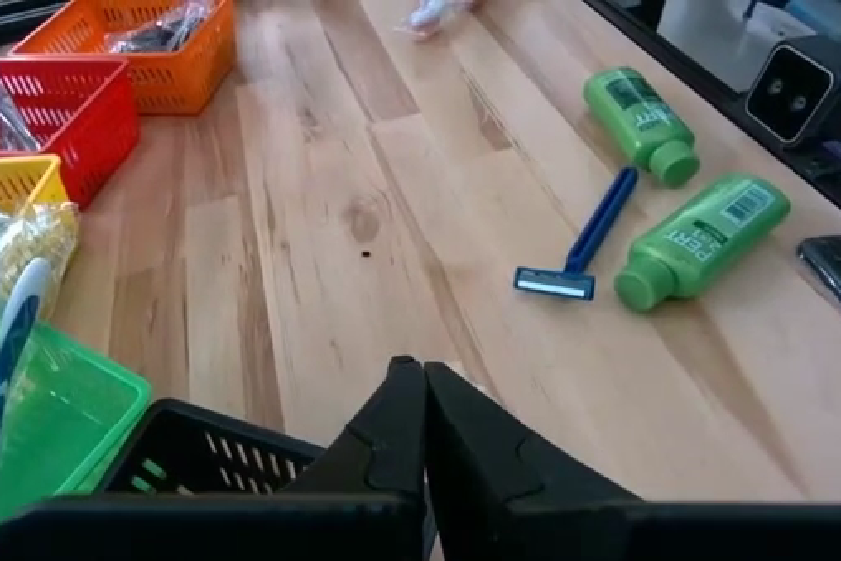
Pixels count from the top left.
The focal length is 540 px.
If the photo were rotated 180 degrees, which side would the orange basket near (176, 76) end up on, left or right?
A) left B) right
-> B)
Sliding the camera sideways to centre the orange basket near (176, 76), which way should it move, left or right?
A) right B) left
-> B)
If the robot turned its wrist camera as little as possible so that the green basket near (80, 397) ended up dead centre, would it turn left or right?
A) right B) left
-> B)
